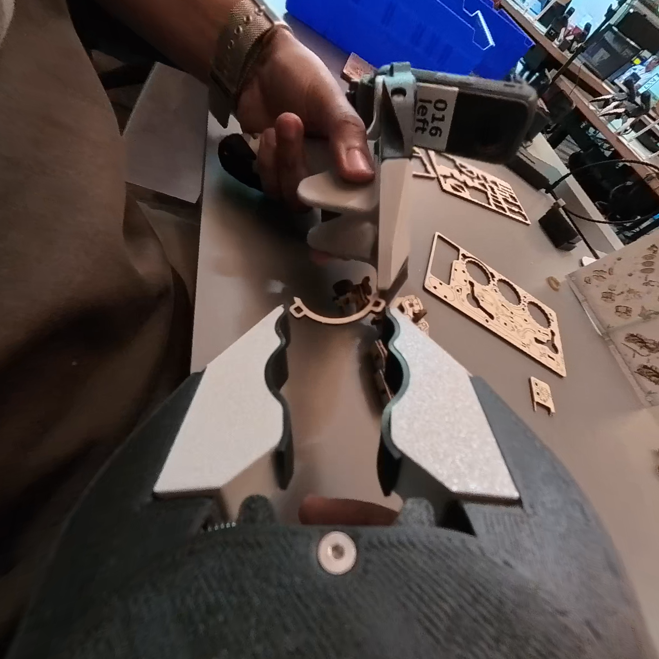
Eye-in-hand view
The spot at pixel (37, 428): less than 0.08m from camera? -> No
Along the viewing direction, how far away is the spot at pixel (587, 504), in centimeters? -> Somewhere near 5.8cm.
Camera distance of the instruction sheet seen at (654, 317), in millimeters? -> Roughly 336mm from the viewpoint.
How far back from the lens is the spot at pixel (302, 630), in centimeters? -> Around 4.1cm.
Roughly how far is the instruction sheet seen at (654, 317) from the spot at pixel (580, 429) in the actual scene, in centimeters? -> Around 18.8cm, point to point.
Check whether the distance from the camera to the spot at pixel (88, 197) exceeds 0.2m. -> No
